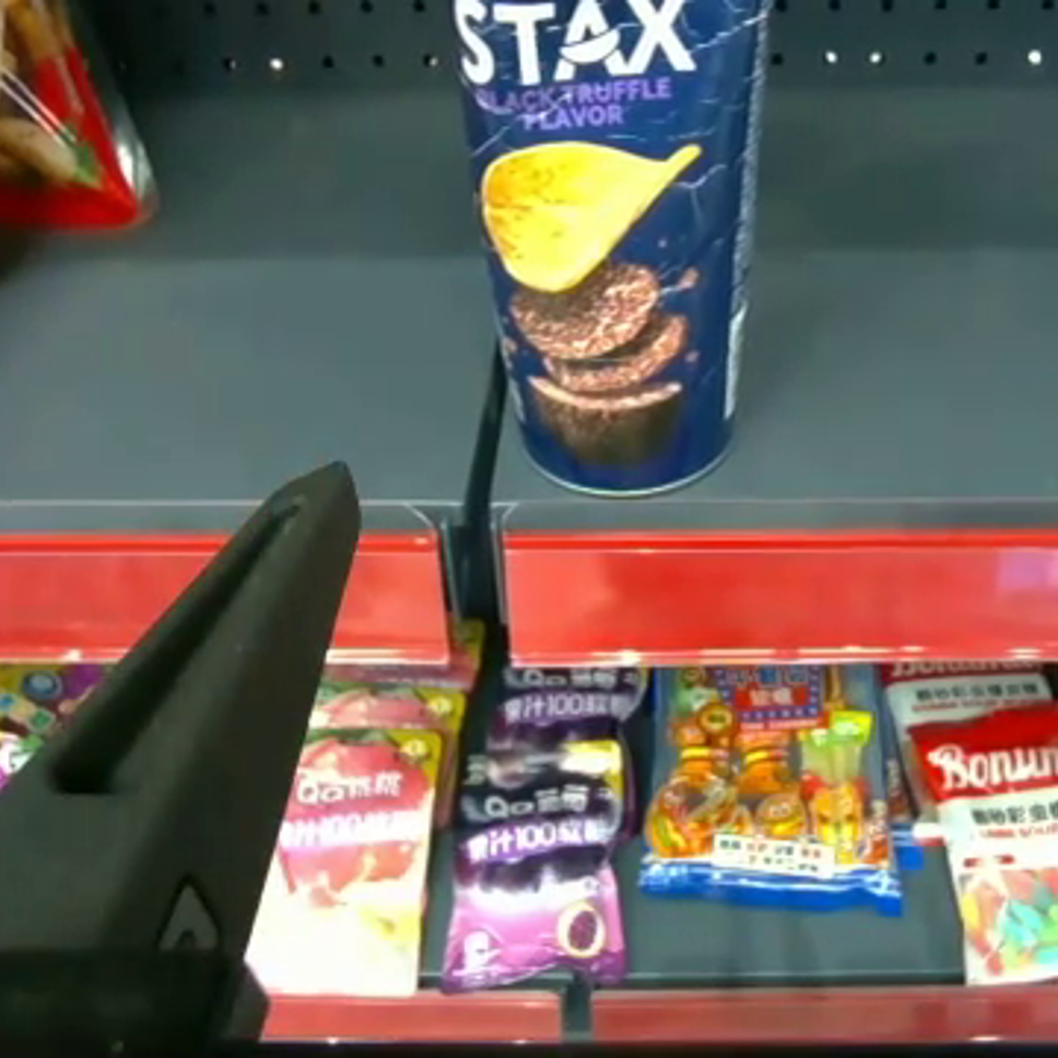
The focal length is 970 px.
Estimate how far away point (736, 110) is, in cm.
21.2
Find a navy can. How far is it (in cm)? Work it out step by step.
Location: (603, 265)
Endpoints: (489, 248), (747, 248)
Size in the image = 747 - 489 = 258 px
Real size ~ 6.3 cm
Distance from the camera = focal length * real size / size in the image = 970 * 6.3 / 258 = 23.7 cm
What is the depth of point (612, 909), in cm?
60.0
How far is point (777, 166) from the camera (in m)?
0.421
